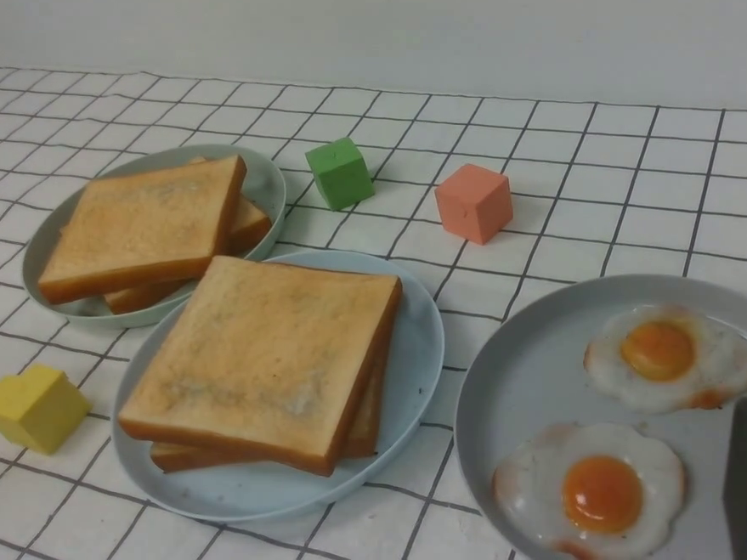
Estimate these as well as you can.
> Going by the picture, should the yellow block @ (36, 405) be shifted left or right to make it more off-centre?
left
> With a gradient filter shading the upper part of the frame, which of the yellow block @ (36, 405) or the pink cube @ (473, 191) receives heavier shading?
the pink cube
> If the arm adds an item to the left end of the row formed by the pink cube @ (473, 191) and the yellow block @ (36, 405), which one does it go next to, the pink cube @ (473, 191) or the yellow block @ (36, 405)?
the yellow block
